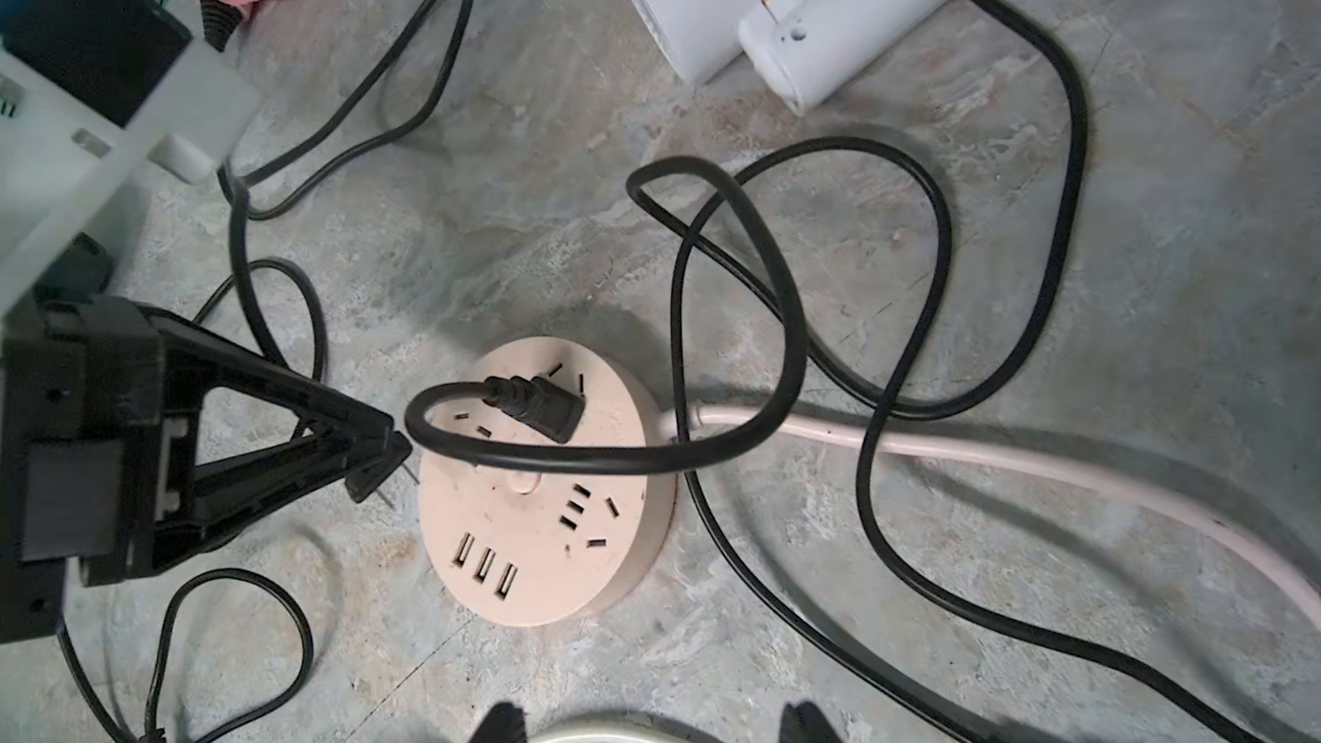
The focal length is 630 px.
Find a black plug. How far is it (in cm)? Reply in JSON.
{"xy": [533, 402], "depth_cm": 24.5}
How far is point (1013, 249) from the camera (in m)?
0.227
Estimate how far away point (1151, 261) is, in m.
0.211
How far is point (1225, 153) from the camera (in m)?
0.209
